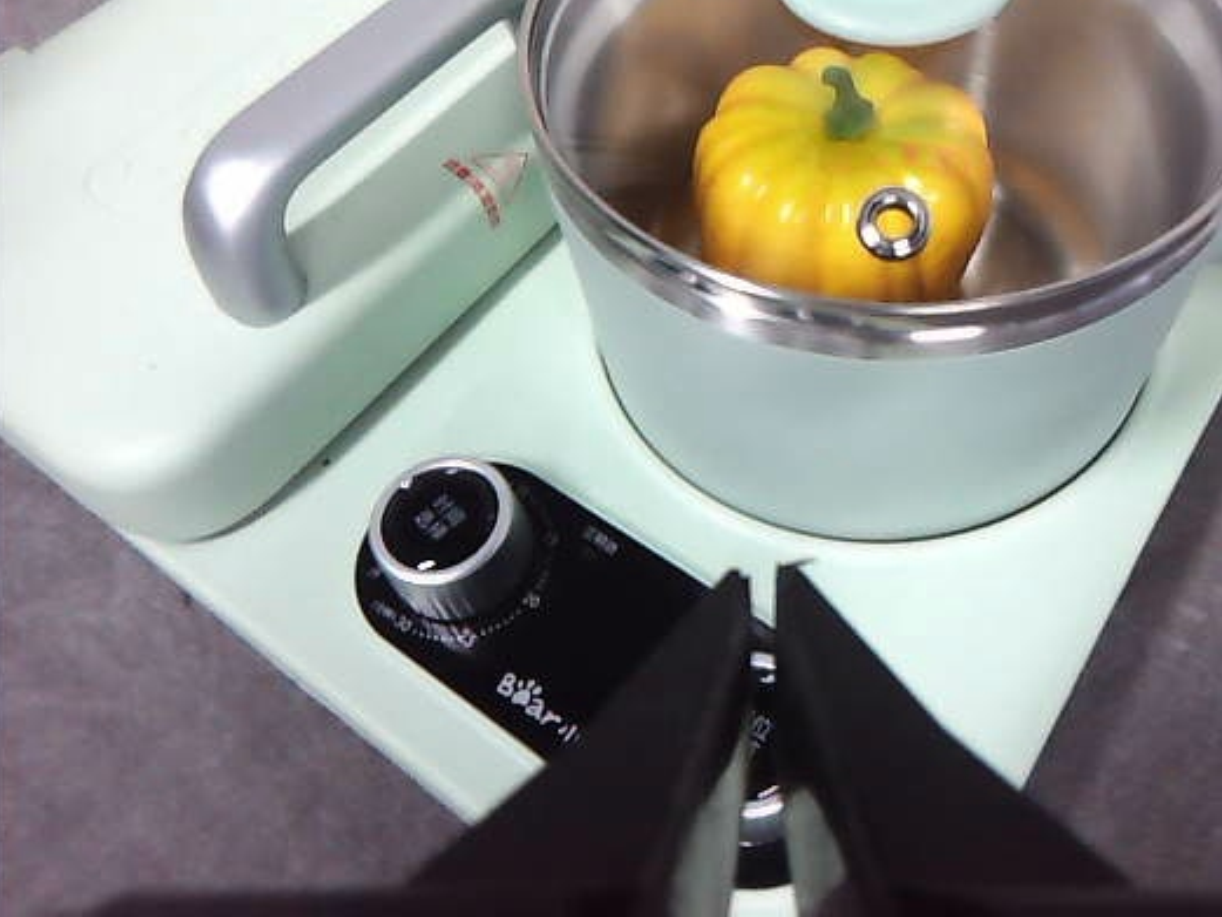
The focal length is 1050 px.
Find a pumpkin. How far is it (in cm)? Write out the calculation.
Position in the image: (838, 179)
Opposite edges: (696, 151), (993, 195)
Span in pixels = √((993 - 696)² + (195 - 151)²) = 300 px
Actual span ≈ 7.7 cm
Depth = focal length × actual span / span in pixels = 1050 × 7.7 / 300 = 26.9 cm
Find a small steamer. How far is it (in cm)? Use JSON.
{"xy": [904, 381], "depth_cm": 20.1}
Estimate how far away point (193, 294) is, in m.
0.267
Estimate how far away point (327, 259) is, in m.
0.266
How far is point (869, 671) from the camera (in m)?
0.095
